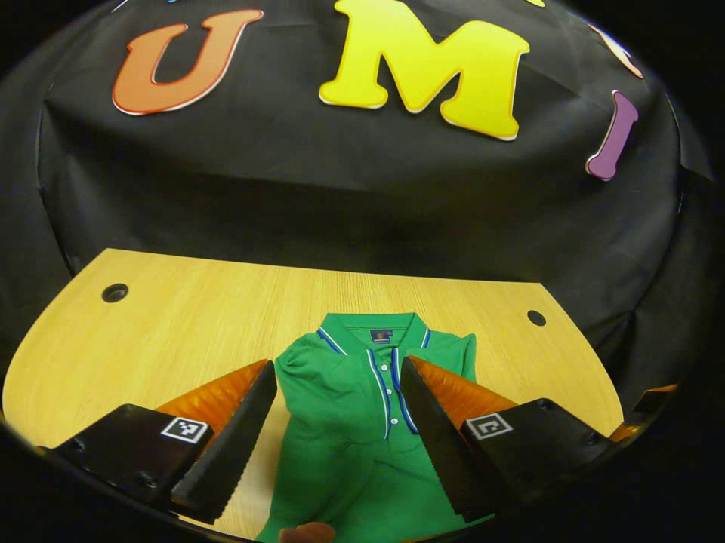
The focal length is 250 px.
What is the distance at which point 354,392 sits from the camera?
236mm

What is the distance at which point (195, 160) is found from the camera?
0.291m

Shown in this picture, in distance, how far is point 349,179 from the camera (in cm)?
35.3

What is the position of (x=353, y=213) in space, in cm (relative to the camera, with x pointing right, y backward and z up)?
(-1.5, -39.0, 11.0)

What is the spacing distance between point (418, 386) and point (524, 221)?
45.6 cm

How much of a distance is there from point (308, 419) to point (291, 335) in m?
0.148

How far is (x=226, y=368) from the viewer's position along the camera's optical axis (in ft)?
0.812

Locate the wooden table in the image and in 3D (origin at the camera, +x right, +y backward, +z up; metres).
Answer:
[169,332], at (-0.288, -0.267, -0.103)

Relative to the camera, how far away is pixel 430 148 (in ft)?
1.070

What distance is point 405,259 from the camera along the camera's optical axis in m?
0.460

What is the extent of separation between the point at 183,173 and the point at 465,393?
1.595ft

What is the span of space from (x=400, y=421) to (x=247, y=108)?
51.6 cm

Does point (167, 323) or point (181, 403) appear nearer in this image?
point (181, 403)

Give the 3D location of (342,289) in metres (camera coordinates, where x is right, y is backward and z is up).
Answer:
(-0.036, -0.435, -0.038)

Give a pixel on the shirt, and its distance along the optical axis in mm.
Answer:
(350, 422), 206 mm

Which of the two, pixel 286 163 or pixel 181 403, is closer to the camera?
pixel 181 403

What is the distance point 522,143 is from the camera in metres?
0.309

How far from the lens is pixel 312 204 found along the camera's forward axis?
14.77 inches

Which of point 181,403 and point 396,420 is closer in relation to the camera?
point 181,403
